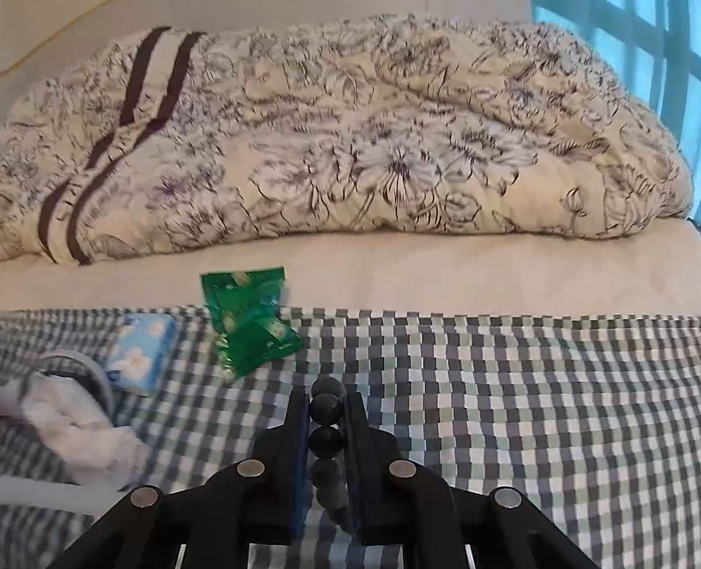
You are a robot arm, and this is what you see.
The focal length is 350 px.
foreground pick, the spot at pixel (488, 69) vs the spot at pixel (435, 164): spot at pixel (435, 164)
the spot at pixel (560, 288) distance from lens (centimetres): 28.0
range the spot at pixel (488, 69) to the spot at pixel (252, 443) (centimetres): 55.7
Distance (the spot at pixel (135, 379), the spot at pixel (435, 164)) (centimetres): 34.0
closest to lens, the spot at pixel (556, 222) or the spot at pixel (135, 379): spot at pixel (135, 379)
d(the spot at pixel (560, 288), the spot at pixel (556, 222)) (centimetres): 8.1
estimated depth of the spot at pixel (371, 418) (centimetres): 21.1
the spot at pixel (252, 443) distance to camera (centimetres): 20.0
